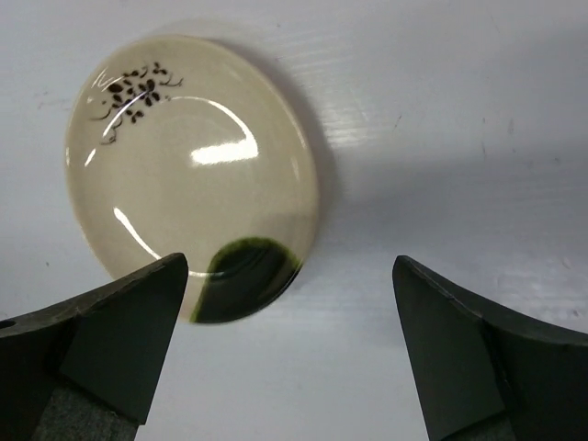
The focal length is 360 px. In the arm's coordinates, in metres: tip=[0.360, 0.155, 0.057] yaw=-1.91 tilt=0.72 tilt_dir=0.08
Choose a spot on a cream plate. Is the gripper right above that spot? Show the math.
Cream plate: at (188, 158)
Going straight down, the gripper lands at: (312, 243)
Gap right in the image: about -0.073 m
Gap up in the image: about 0.040 m
Image right, in the arm's axes = (cos(yaw), sin(yaw)) = (cos(-1.91), sin(-1.91)) = (-0.333, -0.943)
Image up, in the arm's axes = (-sin(yaw), cos(yaw)) = (0.943, -0.333)
Move = gap right * image right + gap up * image up = -0.073 * (-0.333, -0.943) + 0.040 * (0.943, -0.333) = (0.062, 0.056) m
Target = tip + move = (0.360, 0.155) + (0.062, 0.056) = (0.422, 0.211) m
Length of the move = sqrt(0.062^2 + 0.056^2) = 0.084 m
Lined up (within 0.02 m)? 0.084 >= 0.02, so no
